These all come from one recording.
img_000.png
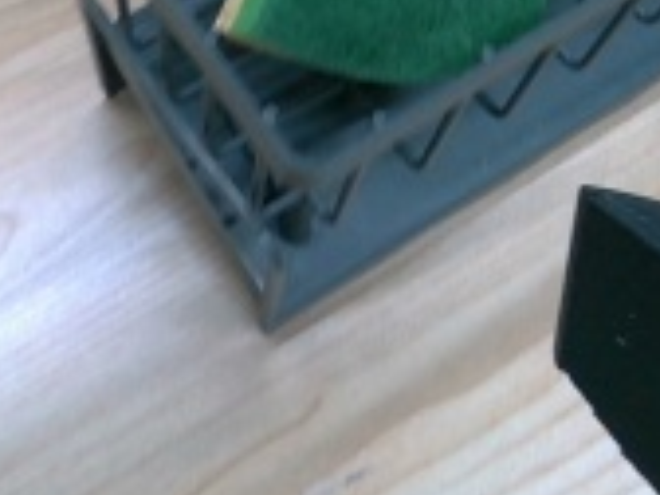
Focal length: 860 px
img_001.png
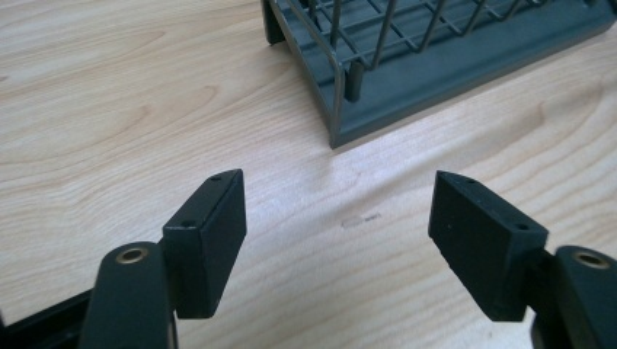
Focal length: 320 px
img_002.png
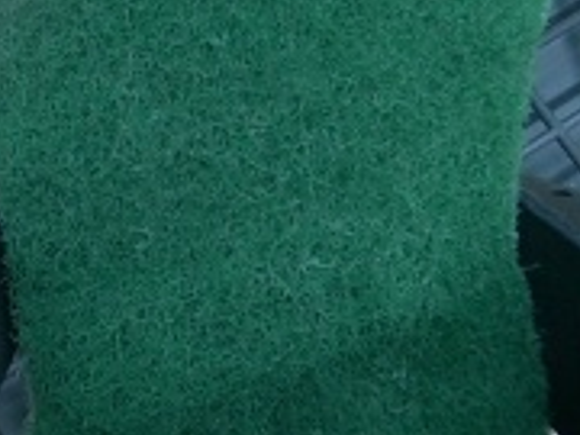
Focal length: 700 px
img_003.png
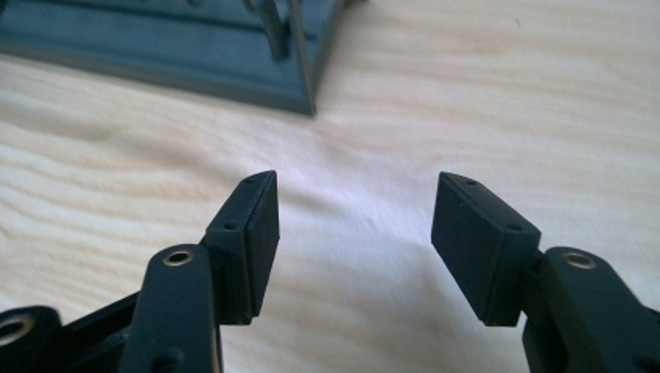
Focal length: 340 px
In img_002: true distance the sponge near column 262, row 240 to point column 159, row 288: 0.4 in
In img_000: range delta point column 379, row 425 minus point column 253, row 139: 3.3 in
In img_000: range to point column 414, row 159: 9.8 in
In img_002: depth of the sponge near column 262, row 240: 2.7 in
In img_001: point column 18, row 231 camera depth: 6.1 in
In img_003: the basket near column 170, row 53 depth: 6.5 in
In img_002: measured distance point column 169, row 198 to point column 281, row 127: 0.5 in
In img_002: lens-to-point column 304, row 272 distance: 2.7 in
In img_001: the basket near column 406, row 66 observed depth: 7.3 in
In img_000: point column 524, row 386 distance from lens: 10.0 in
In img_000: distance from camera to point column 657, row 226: 3.7 in
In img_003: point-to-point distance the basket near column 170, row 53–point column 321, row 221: 4.5 in
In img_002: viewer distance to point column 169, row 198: 2.6 in
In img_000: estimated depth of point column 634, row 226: 3.7 in
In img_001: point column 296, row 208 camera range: 6.5 in
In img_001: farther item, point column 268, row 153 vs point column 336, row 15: Point column 268, row 153
